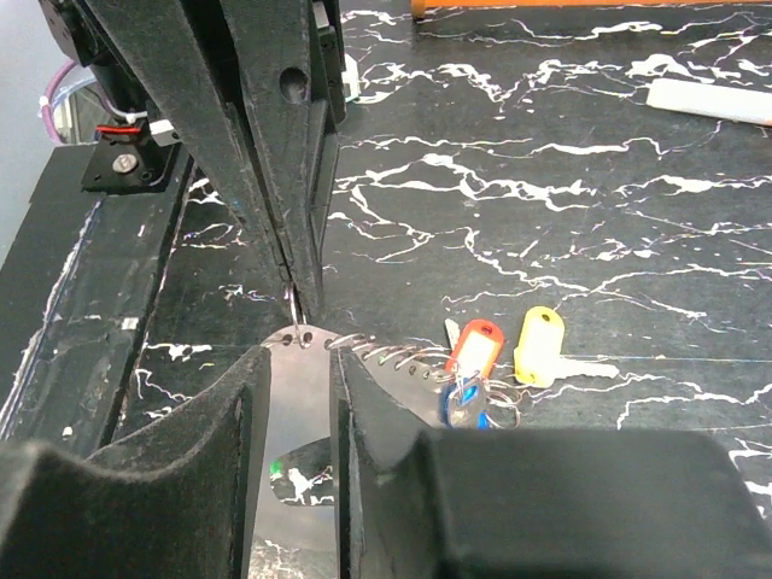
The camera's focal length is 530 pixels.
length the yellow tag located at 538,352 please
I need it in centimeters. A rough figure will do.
4 cm
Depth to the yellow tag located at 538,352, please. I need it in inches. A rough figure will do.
11 in
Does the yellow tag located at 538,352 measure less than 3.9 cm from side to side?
yes
